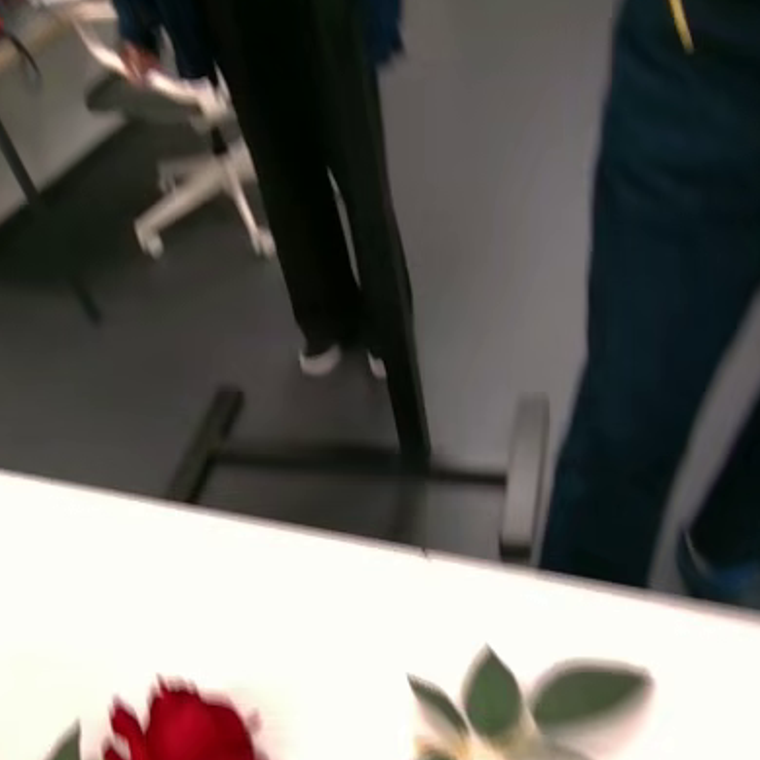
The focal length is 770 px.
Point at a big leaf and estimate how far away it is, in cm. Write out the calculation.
Position in the image: (492, 698)
Endpoints: (470, 675), (516, 725)
Span in the image = √((516 − 470)² + (725 − 675)²) = 68 px
Physical span ≈ 3.8 cm
Distance = focal length × physical span / span in the image = 770 × 3.8 / 68 = 43.0 cm
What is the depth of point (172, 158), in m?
2.867
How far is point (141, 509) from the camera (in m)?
0.618
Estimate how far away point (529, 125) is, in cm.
244.0
